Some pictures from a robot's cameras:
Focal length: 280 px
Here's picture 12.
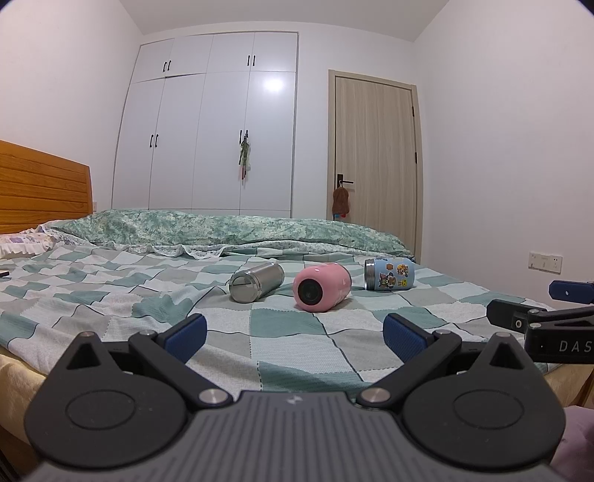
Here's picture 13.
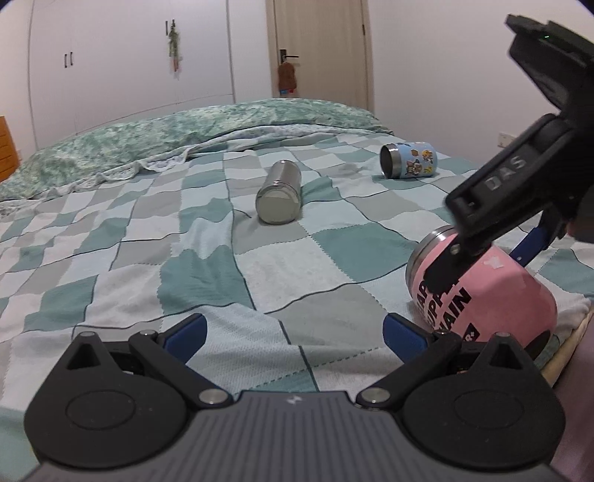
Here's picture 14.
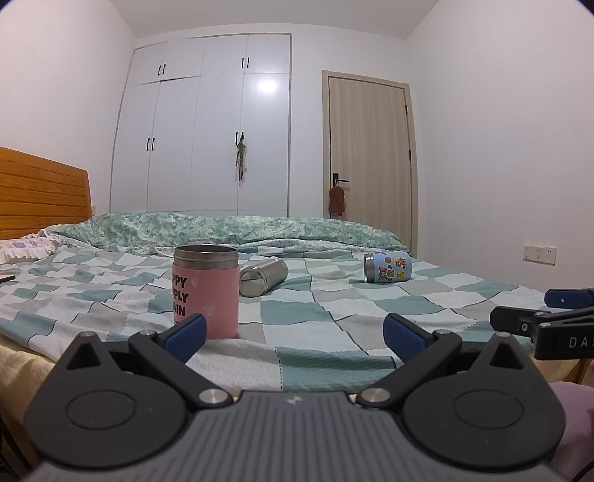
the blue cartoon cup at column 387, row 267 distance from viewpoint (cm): 64
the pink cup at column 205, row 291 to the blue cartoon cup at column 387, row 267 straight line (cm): 48
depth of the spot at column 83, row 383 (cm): 5
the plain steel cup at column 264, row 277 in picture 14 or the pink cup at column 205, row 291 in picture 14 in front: pink cup
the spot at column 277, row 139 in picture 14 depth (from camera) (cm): 230
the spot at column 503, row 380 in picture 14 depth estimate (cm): 5
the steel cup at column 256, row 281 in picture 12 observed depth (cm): 51
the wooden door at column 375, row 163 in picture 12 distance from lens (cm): 235
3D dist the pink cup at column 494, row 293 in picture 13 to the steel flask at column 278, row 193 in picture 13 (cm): 30
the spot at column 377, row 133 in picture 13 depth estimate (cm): 102
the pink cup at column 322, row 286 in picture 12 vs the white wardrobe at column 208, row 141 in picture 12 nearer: pink cup
